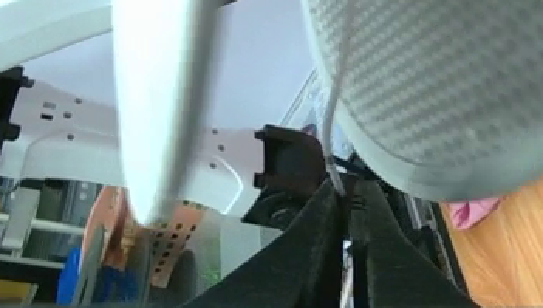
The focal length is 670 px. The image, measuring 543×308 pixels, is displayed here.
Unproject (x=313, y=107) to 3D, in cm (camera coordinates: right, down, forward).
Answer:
(5.9, -6.3, 89.7)

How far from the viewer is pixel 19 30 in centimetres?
42.2

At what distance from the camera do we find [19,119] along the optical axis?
0.510 metres

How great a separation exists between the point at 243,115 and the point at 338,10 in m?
0.777

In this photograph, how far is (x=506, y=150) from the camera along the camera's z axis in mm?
121

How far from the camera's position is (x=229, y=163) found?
56.6cm

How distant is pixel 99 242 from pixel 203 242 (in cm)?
17.3

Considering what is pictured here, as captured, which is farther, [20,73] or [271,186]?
[271,186]

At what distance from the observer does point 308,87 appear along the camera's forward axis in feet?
3.033

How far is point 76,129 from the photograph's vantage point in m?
0.525

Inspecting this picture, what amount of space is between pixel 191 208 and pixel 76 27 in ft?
1.957

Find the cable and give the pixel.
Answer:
(333, 104)

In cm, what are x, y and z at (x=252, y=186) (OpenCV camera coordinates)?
(-1.3, 2.6, 56.9)

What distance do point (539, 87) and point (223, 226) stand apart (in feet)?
2.745

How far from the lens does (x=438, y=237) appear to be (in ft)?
1.878

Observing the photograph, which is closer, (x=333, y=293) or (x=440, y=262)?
(x=333, y=293)

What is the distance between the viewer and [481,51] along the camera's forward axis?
126 millimetres

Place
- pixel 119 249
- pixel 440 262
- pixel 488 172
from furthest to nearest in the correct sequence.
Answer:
pixel 119 249, pixel 440 262, pixel 488 172
